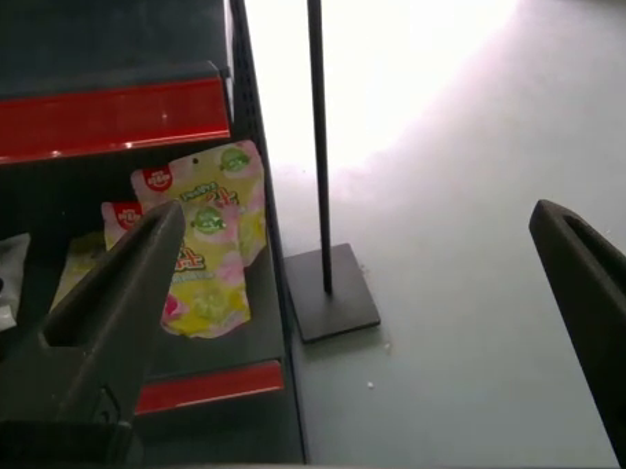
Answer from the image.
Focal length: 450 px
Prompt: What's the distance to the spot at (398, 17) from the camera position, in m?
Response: 2.16

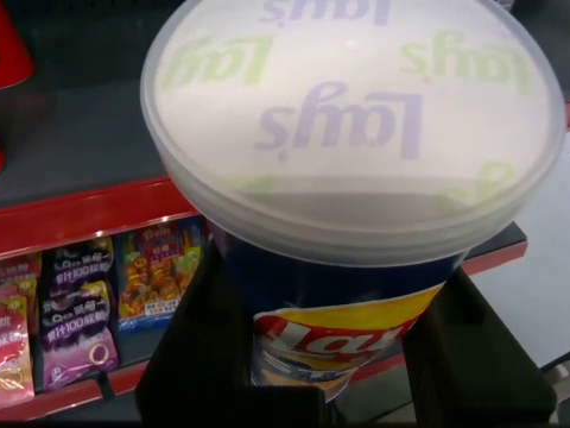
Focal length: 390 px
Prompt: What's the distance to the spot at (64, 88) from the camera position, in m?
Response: 0.39

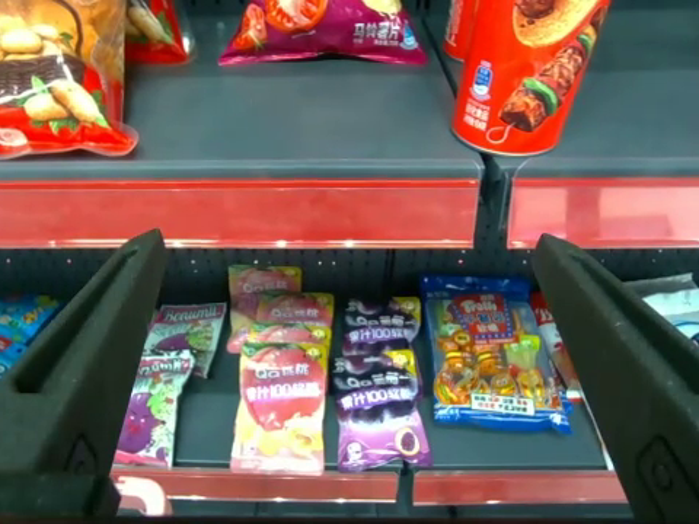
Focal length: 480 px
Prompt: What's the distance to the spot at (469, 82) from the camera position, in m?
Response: 0.28

